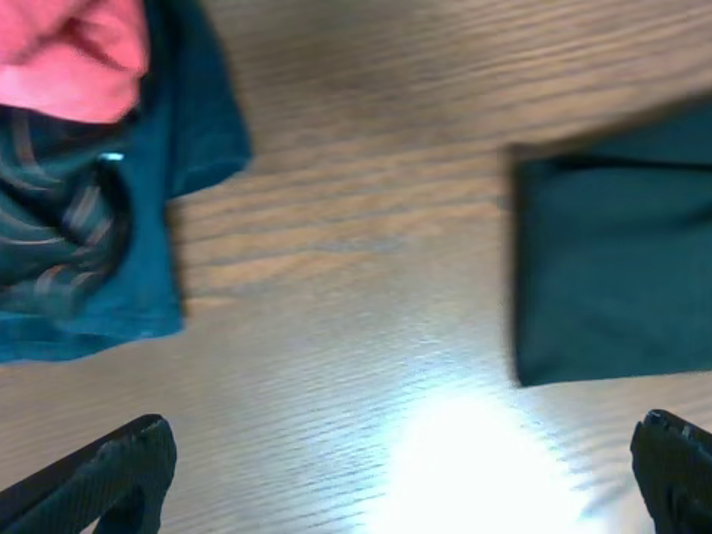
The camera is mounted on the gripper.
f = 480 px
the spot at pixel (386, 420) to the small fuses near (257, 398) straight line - no small fuses in view
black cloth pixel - (699, 254)
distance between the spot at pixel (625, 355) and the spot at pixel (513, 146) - 147 mm
